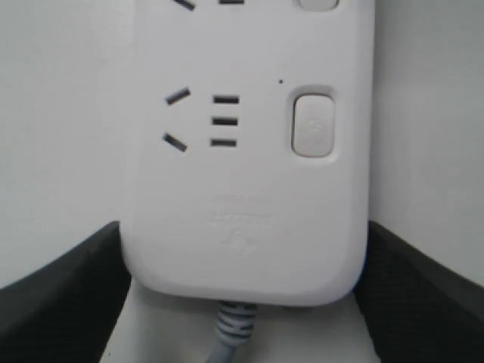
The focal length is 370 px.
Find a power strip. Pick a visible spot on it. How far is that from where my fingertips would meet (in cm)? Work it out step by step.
Where the fingertips would meet: pixel (245, 263), depth: about 12.0 cm
Power strip: pixel (246, 209), depth: about 10.2 cm
Ahead = object depth - fingertip depth = 10.2 - 12.0 = -1.8 cm
Right of the fingertips: about 0.0 cm
Down from the fingertips: about -1.9 cm
Straight-line distance = sqrt(ahead^2 + right^2 + down^2) = sqrt((-1.8)^2 + 0.0^2 + (-1.9)^2) = 2.6 cm
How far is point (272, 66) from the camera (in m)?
0.11
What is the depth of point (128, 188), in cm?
10.8
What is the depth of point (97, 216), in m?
0.14
